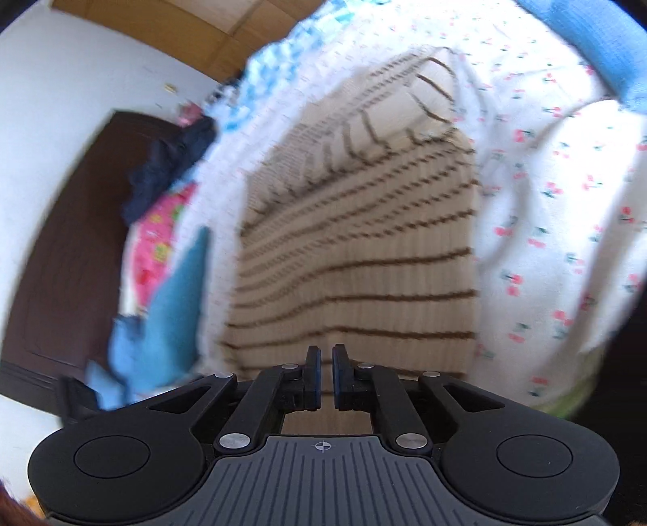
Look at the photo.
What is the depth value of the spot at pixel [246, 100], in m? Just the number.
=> 0.912
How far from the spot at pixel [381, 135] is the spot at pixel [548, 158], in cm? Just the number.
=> 18.9
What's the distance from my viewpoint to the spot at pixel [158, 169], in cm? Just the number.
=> 89.2
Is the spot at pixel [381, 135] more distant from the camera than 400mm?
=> Nope
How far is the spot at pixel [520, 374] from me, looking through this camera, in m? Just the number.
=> 0.157
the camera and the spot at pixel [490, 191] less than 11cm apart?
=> Nope
